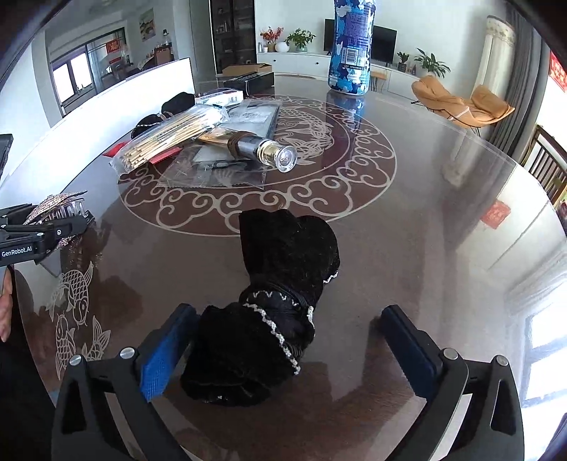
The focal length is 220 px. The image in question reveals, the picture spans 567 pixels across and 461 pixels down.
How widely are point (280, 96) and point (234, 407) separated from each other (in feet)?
1.42

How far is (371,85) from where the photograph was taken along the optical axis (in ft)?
6.41

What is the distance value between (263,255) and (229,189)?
0.323 ft

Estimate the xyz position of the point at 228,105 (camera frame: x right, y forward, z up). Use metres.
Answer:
(-0.098, 0.305, 0.233)

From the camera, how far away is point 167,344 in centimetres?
7.6

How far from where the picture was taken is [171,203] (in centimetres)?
17.0

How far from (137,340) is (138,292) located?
1.34 inches

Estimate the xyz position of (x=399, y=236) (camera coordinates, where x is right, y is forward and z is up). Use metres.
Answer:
(0.085, 0.148, 0.005)

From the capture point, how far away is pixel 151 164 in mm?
212

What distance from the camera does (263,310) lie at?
8.4cm

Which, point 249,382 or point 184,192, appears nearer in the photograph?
point 249,382

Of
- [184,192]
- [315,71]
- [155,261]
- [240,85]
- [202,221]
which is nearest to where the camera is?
[155,261]

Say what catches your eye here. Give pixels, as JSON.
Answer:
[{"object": "orange chair", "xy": [464, 105]}]

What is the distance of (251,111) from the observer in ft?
0.84

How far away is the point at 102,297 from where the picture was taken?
11.7 centimetres

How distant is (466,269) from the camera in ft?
0.43

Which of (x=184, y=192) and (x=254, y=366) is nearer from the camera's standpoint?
(x=254, y=366)

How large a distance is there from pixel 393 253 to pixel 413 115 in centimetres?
37.2
